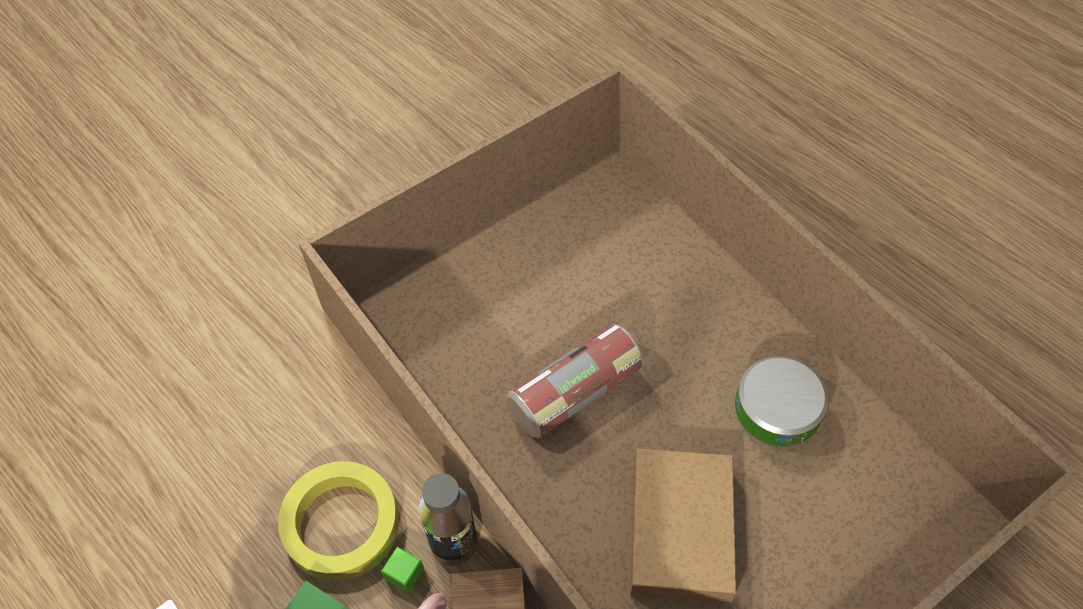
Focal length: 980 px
> Depth estimate for the spot at pixel column 720, row 246, please. Give it in centimetres. Digits only.
108.2
> Depth estimate for the can located at column 780, row 401, please. Give it in centimetres. Digits only.
94.0
> Depth estimate for the box located at column 683, row 526, please. Give it in centimetres. Digits only.
87.8
> Depth estimate for the bottle located at column 447, row 520, please. Give it in centimetres. Digits only.
81.4
> Depth estimate for the spot at pixel column 1009, row 44, please. Give it in centimetres. Digits only.
125.2
> Depth estimate for the spot at pixel column 23, row 267, please. Give it in centimetres. Digits only.
108.1
